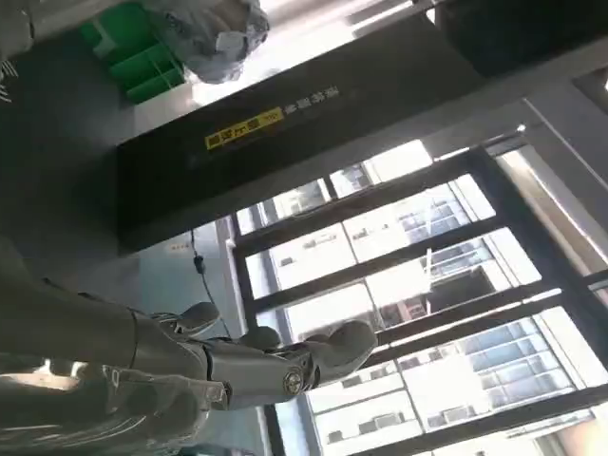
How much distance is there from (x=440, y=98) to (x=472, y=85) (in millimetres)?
30

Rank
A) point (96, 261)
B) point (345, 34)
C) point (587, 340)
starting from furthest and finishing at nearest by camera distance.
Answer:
point (345, 34), point (587, 340), point (96, 261)

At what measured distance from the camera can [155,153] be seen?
1.478 feet

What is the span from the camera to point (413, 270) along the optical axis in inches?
94.41

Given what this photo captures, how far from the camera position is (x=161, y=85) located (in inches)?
23.64

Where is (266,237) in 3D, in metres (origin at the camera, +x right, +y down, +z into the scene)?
(-0.250, 0.059, 2.678)

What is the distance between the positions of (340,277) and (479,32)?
2.051 m

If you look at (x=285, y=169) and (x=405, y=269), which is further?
(x=405, y=269)

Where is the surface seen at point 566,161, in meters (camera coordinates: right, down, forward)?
(1.339, -0.343, 2.216)

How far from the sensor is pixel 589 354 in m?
1.947

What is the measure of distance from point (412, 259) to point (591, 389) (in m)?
0.963

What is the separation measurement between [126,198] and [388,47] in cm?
31.8

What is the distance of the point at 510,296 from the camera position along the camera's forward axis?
6.933ft

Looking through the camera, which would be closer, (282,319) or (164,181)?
(164,181)

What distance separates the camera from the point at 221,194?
1.312 feet

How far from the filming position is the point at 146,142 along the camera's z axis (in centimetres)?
46.5

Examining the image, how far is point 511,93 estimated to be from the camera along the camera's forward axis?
0.395m

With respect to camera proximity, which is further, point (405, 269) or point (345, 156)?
point (405, 269)

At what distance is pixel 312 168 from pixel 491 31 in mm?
217

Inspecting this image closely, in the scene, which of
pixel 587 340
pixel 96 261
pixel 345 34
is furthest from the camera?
pixel 345 34

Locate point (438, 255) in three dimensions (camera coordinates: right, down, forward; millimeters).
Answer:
(748, 153, 2377)

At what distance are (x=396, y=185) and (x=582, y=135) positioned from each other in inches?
37.41

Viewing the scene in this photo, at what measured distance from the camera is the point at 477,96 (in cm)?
38.8
